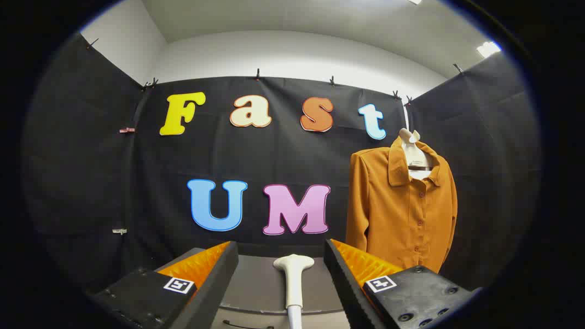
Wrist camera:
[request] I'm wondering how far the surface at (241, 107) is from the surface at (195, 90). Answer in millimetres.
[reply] 387 millimeters.
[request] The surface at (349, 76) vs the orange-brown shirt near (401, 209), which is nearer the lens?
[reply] The orange-brown shirt near (401, 209).
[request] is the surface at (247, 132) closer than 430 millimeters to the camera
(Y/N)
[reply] N.
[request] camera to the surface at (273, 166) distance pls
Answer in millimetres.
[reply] 1017 millimeters.
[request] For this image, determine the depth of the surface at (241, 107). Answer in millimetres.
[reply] 1035 millimeters.
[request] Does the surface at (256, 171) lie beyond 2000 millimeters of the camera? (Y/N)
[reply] N.
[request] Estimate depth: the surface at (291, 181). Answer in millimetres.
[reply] 1020 millimeters.
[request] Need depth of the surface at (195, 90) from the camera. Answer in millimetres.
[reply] 1003 millimeters.
